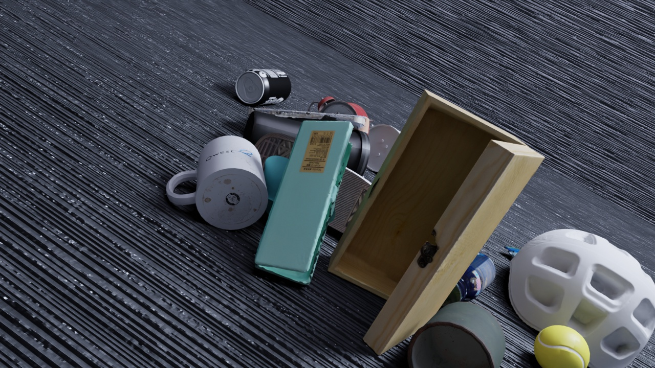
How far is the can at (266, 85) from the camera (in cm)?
108.7
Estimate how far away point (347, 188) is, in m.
0.68
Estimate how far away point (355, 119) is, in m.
0.88
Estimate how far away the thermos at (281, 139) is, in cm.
83.0
